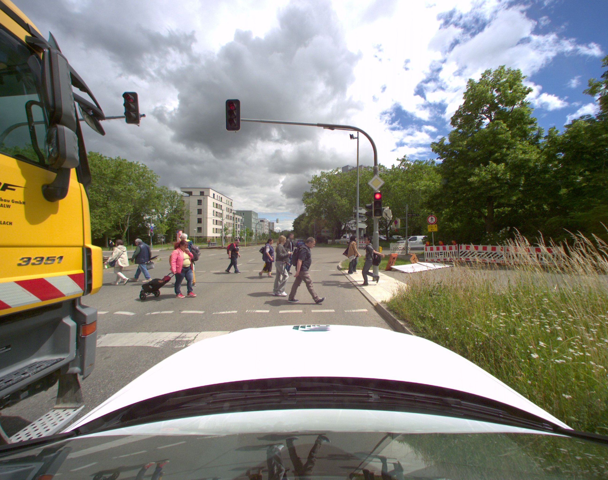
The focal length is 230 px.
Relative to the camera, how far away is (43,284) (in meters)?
1.49

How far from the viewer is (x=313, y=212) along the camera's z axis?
42559 millimetres

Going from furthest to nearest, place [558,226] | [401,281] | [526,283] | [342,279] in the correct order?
[558,226]
[342,279]
[401,281]
[526,283]

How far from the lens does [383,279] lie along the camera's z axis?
7.29 m

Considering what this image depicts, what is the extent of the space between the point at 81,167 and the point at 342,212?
44004 mm

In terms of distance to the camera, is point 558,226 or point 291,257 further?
point 558,226

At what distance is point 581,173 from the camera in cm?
1159

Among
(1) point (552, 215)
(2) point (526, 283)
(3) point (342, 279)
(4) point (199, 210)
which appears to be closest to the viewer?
(2) point (526, 283)

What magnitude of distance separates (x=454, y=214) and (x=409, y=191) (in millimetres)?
14687

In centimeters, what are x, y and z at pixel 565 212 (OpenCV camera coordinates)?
(1386, -139, 1225)

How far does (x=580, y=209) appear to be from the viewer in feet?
37.1

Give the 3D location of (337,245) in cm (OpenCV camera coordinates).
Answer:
(539, 122, 4146)

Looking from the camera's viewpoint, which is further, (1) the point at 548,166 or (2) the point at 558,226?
(1) the point at 548,166

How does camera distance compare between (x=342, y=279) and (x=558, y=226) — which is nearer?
(x=342, y=279)

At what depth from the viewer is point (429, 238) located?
18948 mm

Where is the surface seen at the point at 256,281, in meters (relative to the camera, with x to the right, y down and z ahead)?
(-1.89, 1.54, 8.28)

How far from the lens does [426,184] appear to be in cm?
1905

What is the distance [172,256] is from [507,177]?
51.4 feet

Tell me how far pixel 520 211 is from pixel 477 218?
11.6ft

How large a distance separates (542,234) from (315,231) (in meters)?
47.0

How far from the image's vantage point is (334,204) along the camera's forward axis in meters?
45.7

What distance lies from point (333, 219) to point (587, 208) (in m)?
36.4

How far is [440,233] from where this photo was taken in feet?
58.9
